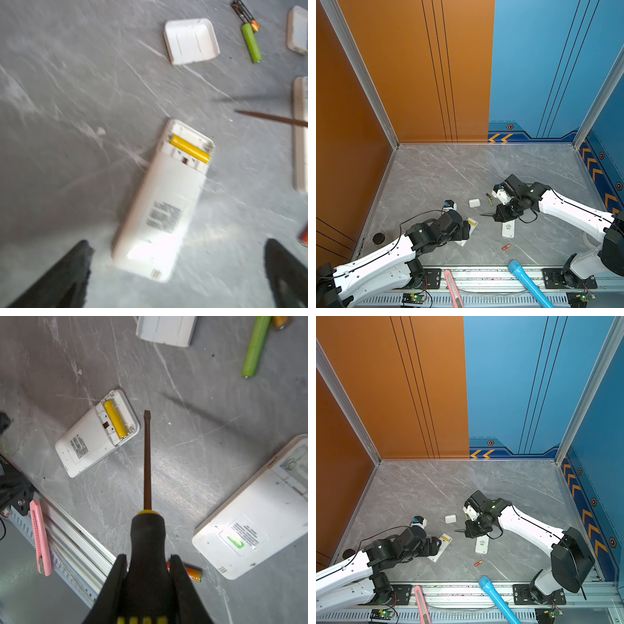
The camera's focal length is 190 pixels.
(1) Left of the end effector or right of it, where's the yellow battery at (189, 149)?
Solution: right
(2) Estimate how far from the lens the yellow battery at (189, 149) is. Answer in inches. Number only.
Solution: 7.1
